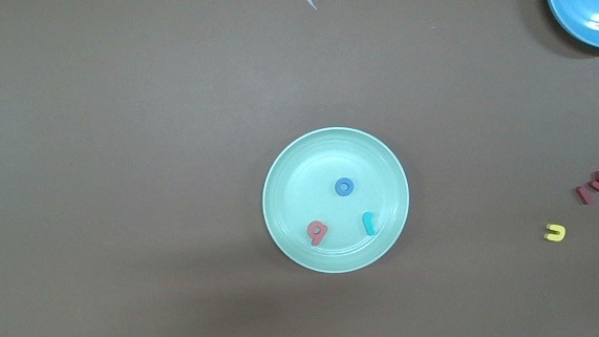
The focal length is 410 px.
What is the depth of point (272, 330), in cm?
59.2
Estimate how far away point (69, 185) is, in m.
0.564
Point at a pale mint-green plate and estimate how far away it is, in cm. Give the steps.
Pixel: (301, 195)
Edges: (262, 199), (408, 199)
Apparent size = 408 - 262 = 146 px
Actual size ≈ 19.6 cm
Depth = focal length × actual size / apparent size = 410 × 19.6 / 146 = 55.0 cm
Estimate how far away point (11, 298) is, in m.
0.583
